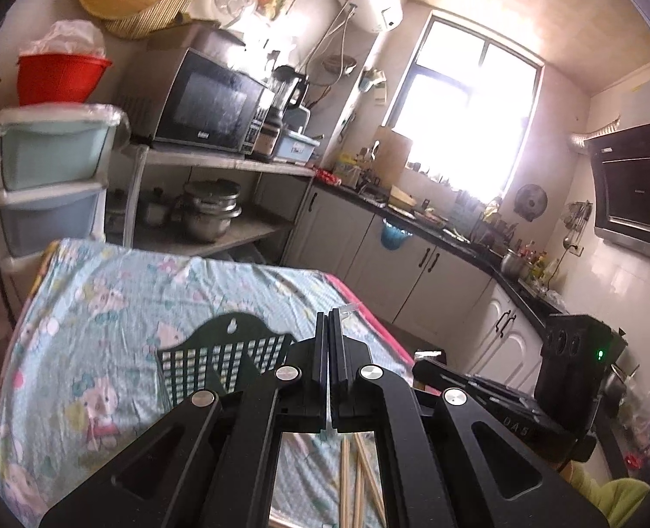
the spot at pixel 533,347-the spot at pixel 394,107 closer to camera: the spot at pixel 533,347
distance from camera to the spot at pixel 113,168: 28.0 inches
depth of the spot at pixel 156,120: 19.6 inches
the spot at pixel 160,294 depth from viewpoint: 17.3 inches
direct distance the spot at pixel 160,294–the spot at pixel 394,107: 85.0 inches
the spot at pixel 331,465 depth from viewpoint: 11.2 inches
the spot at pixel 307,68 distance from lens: 56.2 inches
